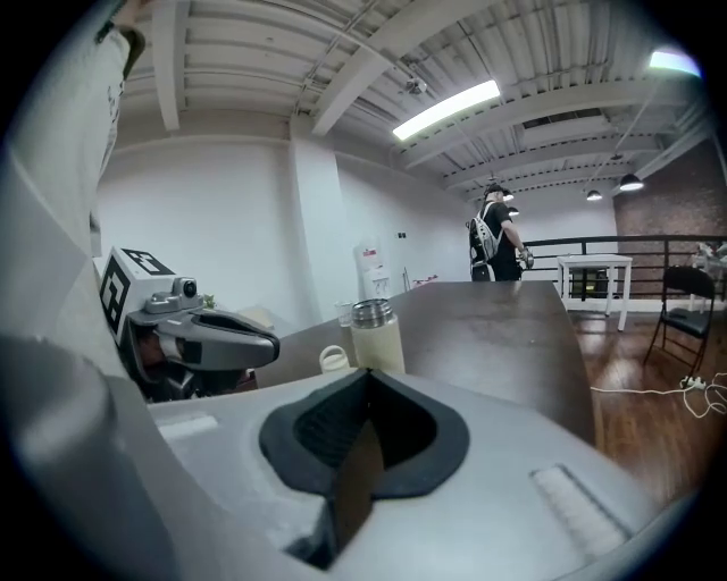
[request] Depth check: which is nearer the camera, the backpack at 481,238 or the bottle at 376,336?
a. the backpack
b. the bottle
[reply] b
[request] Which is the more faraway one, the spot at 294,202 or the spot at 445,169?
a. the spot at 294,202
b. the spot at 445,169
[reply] b
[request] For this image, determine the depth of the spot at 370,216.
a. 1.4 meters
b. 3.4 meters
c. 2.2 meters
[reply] c
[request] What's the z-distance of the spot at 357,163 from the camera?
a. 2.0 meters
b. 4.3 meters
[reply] a
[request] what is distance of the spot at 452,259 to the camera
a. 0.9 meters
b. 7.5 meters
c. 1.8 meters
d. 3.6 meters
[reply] d
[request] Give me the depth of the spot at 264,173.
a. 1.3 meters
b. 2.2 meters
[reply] a
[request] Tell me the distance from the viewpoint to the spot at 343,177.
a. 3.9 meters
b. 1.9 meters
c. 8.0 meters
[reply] b
